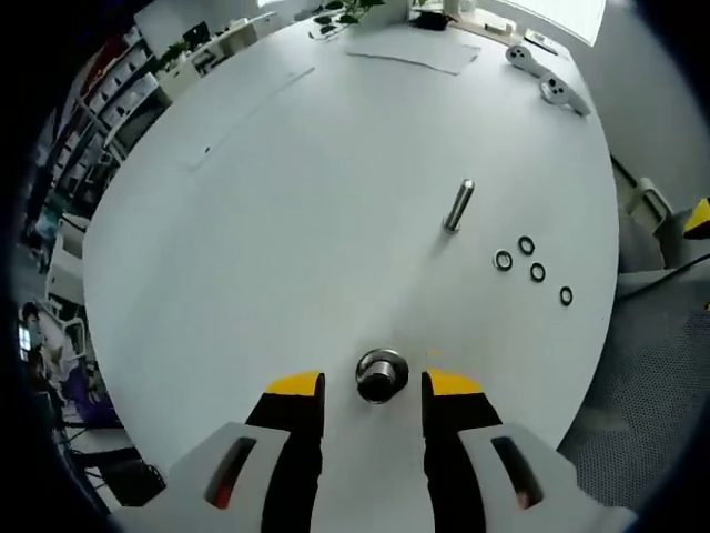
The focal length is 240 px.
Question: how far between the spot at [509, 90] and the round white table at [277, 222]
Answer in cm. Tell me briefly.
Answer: Close to 43.4 cm.

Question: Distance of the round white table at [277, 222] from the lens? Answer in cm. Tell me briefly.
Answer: 21.6 cm.

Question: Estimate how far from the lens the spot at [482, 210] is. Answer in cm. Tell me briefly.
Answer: Depth: 20.0 cm.

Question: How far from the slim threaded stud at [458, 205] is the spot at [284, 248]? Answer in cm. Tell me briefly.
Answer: About 15.4 cm.

